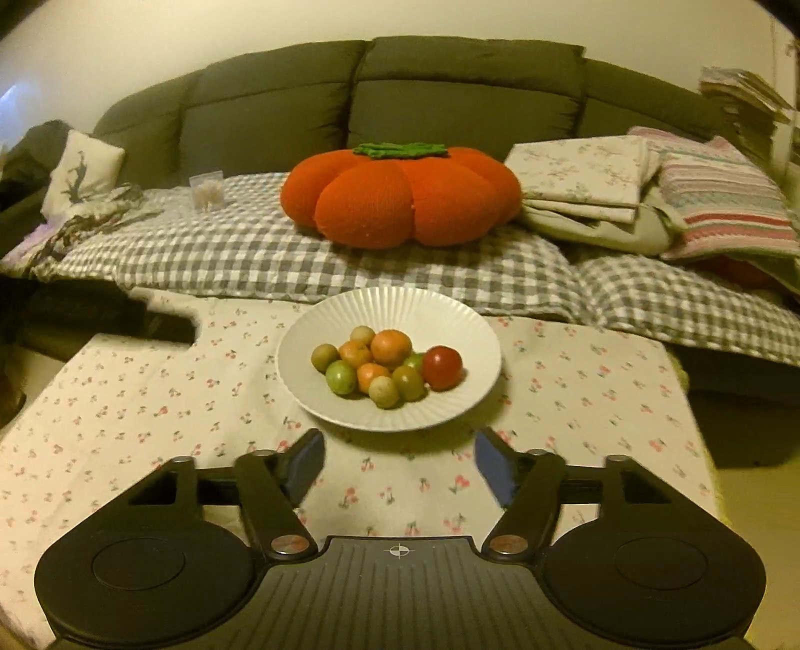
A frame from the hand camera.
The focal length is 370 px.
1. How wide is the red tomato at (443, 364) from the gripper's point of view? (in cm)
around 3.6 cm
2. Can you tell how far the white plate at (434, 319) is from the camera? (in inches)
around 16.3 in
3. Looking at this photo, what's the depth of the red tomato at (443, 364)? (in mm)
around 327 mm
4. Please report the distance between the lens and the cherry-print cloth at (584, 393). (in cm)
around 35.3 cm
